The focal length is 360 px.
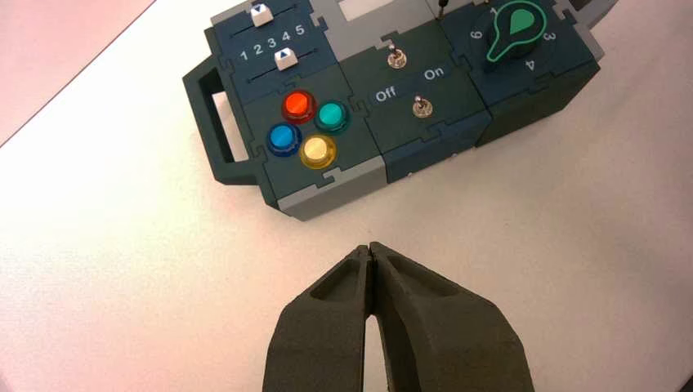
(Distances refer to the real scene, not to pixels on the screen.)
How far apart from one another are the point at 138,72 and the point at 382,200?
14.37 inches

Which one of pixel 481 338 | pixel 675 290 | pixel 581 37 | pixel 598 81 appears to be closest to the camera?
pixel 481 338

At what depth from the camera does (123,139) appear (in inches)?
17.56

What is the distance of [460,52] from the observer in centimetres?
31.6

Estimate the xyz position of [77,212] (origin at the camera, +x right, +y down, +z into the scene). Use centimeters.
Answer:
(-33.2, 1.9, 43.4)

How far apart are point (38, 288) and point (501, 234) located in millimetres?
537

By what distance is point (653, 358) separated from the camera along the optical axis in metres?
0.323

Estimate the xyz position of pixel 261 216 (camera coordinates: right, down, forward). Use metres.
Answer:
(-0.095, 0.021, 0.401)

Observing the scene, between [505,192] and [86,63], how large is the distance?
561mm

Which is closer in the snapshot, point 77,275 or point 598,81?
point 598,81

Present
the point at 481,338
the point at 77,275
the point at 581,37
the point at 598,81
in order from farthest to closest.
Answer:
the point at 77,275, the point at 598,81, the point at 581,37, the point at 481,338

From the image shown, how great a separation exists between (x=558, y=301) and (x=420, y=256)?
13.8 cm

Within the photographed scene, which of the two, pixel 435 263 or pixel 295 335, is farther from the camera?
pixel 435 263

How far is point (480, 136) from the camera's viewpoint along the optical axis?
0.339 metres

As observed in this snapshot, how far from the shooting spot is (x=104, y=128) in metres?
0.454

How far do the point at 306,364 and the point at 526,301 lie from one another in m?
0.342

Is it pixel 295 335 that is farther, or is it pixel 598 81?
pixel 598 81

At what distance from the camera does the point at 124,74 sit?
18.34 inches

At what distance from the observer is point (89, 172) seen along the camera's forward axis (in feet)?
1.453

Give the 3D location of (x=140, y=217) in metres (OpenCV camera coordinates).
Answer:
(-0.246, 0.024, 0.421)

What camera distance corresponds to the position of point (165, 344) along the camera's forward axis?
0.386 m

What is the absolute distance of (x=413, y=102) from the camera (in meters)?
0.313
